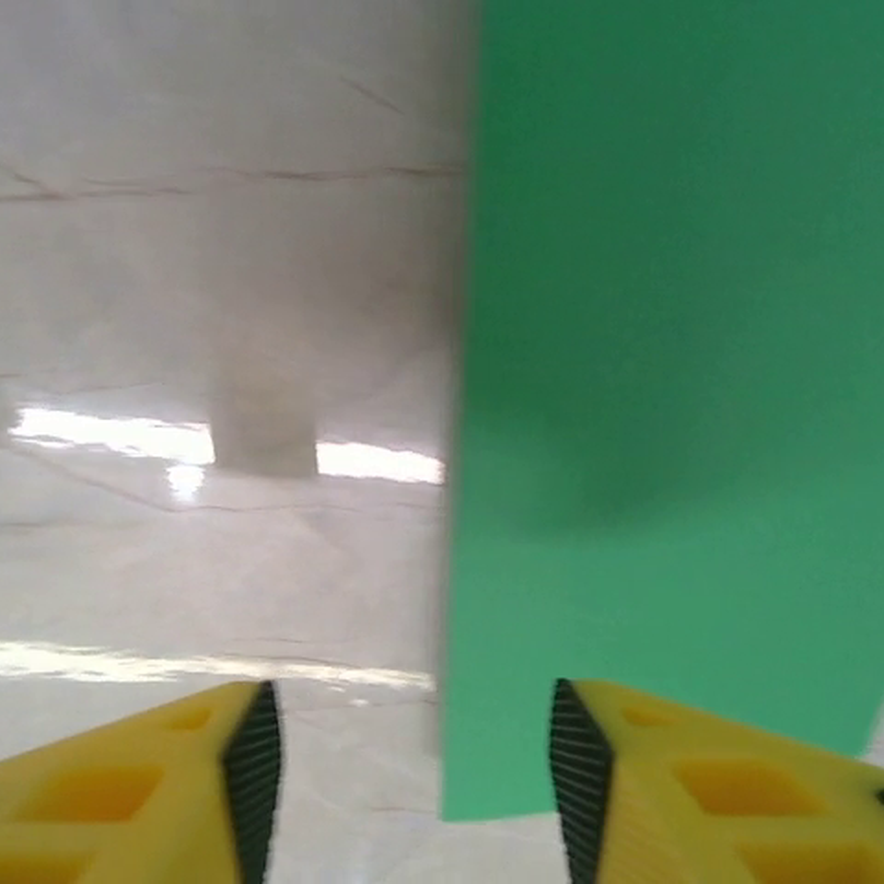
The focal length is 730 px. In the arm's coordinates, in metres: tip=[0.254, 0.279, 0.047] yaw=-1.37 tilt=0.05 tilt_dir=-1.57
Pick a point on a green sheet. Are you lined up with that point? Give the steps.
Green sheet: pixel (733, 396)
Going straight down, the gripper lands at: (403, 551)
Offset right in the picture ≈ 0.053 m
Offset up in the picture ≈ 0.028 m
Picture right, in the arm's axes = (cos(yaw), sin(yaw)) = (cos(-1.37), sin(-1.37)) = (0.199, -0.980)
Picture up, in the arm's axes = (-sin(yaw), cos(yaw)) = (0.980, 0.199)
Move = offset right × picture right + offset up × picture up = 0.053 × (0.199, -0.980) + 0.028 × (0.980, 0.199) = (0.038, -0.046) m
Target = tip + move = (0.254, 0.279) + (0.038, -0.046) = (0.292, 0.233) m
Distance to move = √(0.038² + (-0.046)²) = 0.060 m
Lined up (within 0.02 m)? 0.060 ≥ 0.02, so no
